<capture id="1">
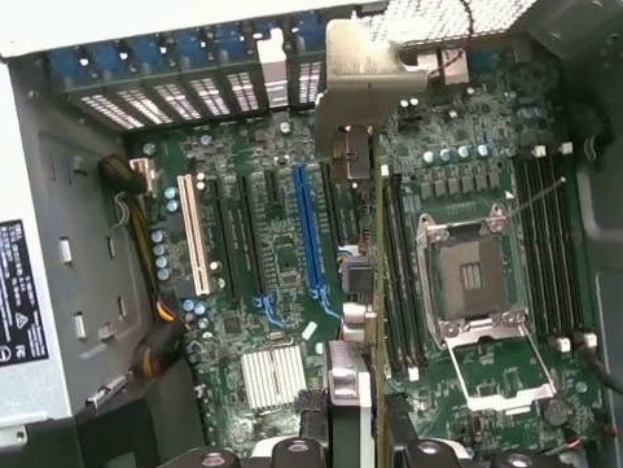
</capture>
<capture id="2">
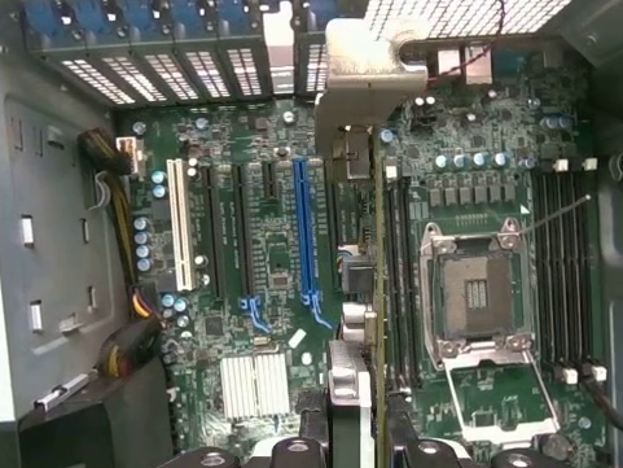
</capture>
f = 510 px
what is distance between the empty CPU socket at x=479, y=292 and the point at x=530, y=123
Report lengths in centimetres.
12.2 centimetres

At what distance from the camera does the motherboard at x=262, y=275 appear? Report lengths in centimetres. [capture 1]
37.4 centimetres

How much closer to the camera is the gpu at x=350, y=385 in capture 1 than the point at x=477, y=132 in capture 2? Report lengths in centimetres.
21.5 centimetres

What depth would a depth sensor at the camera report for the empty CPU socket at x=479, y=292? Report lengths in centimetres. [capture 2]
35.0 centimetres

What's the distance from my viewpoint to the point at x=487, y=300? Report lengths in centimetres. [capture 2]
35.0 centimetres

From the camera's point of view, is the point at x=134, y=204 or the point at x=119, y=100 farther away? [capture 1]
The point at x=134, y=204

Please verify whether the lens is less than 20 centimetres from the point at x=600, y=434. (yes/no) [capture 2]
No

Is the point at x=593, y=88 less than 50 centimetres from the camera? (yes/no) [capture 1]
Yes

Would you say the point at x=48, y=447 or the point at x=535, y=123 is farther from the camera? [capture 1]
The point at x=535, y=123

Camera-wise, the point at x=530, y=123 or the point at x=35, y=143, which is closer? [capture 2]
The point at x=35, y=143

